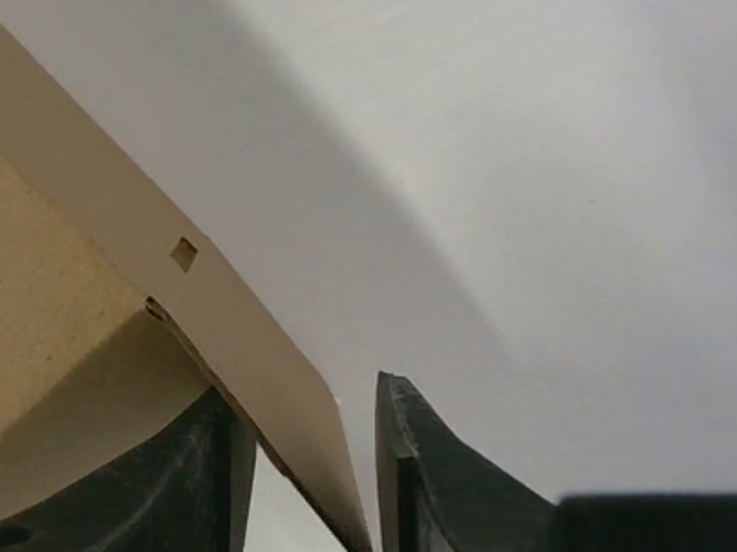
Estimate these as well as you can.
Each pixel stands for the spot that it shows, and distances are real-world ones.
(1) Can you estimate how far the point at x=183, y=521 is from the point at x=412, y=132? Use a full sentence.
Solution: The distance from the point at x=412, y=132 to the point at x=183, y=521 is 13.3 cm.
(2) Of the point at x=209, y=470 and the point at x=726, y=377, which lies nearer to the camera? Use a full sentence.
Solution: For the point at x=209, y=470 versus the point at x=726, y=377, closer to the camera is the point at x=209, y=470.
(3) Tell me the distance between the camera and the point at x=183, y=521. Use a full sentence.
Solution: The point at x=183, y=521 sits 8.3 cm from the camera.
(4) From the camera, how far is the point at x=412, y=132? Use a full sentence.
Solution: Measured from the camera, the point at x=412, y=132 is 19.7 cm away.
(5) Need the farther of the point at x=476, y=359 and the point at x=86, y=437 from the camera. Use a full sentence.
Solution: Comparing how far the point at x=476, y=359 and the point at x=86, y=437 are from the camera, the farther is the point at x=476, y=359.
